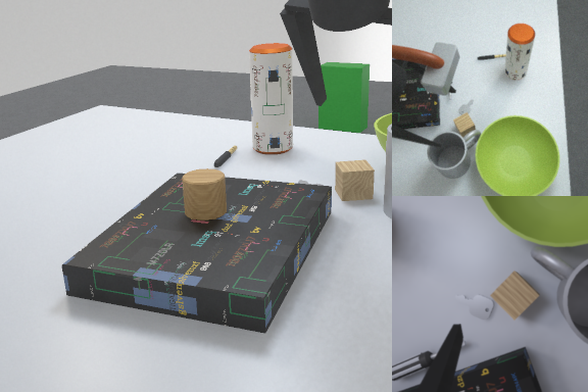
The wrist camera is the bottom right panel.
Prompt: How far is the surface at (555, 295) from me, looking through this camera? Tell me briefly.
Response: Maybe 24.1 cm.

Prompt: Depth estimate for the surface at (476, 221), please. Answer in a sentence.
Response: That's 25.7 cm.

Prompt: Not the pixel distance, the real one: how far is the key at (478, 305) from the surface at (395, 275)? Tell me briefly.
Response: About 10.1 cm, straight-line.

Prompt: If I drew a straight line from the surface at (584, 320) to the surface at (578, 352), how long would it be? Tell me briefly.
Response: Straight line: 3.4 cm.

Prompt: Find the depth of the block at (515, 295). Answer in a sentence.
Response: I'd estimate 21.8 cm.

